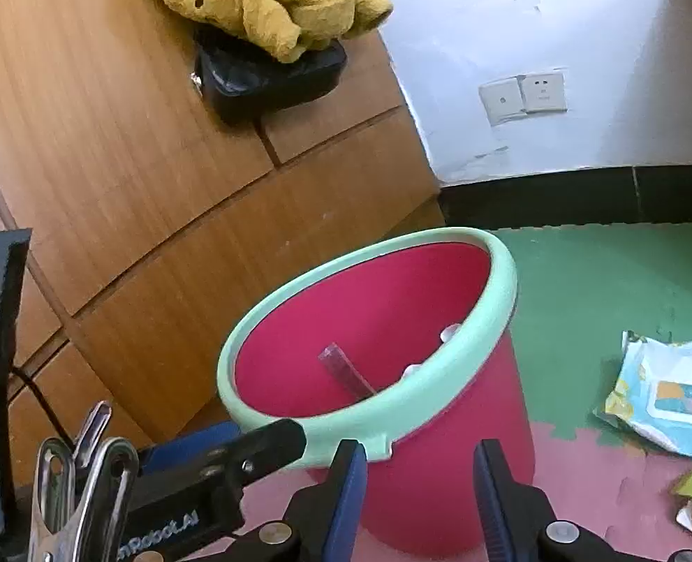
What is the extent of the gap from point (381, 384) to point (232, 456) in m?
0.346

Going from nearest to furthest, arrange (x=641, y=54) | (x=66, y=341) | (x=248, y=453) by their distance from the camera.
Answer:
1. (x=248, y=453)
2. (x=66, y=341)
3. (x=641, y=54)

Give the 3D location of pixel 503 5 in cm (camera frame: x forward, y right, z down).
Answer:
(68.3, 27.5, -55.8)

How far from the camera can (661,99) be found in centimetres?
58.3

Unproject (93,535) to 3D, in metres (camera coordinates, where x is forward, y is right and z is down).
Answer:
(0.063, -0.053, 0.046)

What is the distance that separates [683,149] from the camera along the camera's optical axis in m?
0.600

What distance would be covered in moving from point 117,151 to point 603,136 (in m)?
0.833

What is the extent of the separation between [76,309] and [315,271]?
0.315 m

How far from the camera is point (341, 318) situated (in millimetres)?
456

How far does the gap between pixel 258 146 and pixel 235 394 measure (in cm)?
47.0

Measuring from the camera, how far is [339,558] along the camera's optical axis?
75mm

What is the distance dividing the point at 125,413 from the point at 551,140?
89.4cm

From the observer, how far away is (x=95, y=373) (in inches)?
18.80

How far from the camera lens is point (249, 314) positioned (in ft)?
1.313

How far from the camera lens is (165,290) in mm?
555

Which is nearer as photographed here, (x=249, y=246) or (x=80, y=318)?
(x=80, y=318)

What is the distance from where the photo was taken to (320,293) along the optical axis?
0.446 m

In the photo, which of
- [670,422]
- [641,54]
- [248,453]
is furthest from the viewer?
[641,54]

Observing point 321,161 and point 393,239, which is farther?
point 321,161

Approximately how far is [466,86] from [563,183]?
0.297 m

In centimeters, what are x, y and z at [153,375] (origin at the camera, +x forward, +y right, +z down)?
(53.4, -26.6, 11.7)

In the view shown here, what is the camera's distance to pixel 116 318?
0.504 m

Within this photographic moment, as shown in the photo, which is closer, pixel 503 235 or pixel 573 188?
pixel 573 188
